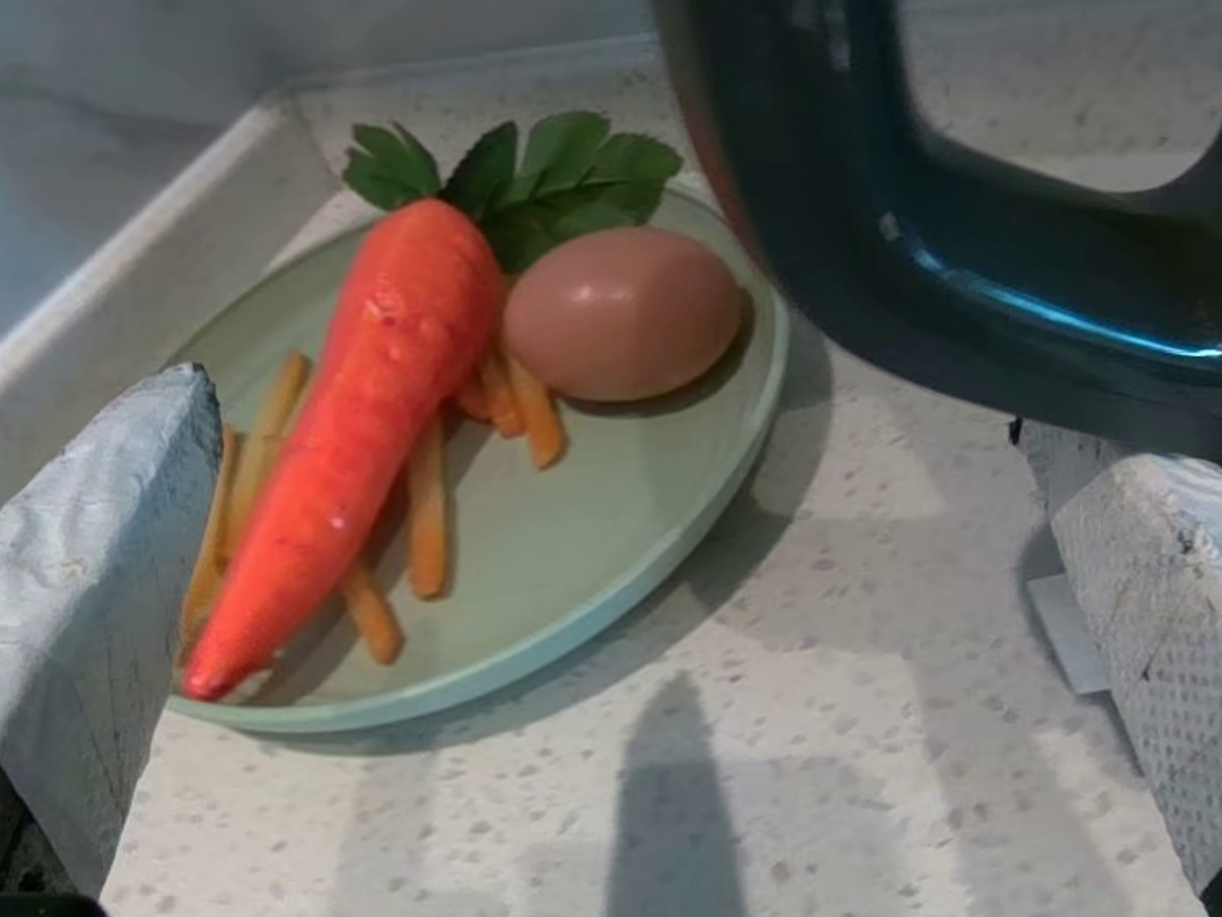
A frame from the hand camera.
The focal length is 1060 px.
Ignore everything else; how wide is the brown egg, in centimeters? Just the number.
Answer:
4.5
What's the physical length of the brown egg, in centimeters? Just the number.
Answer:
6.3
How far from the brown egg is the carrot, in centimeters? Just the number.
Answer:
6.8
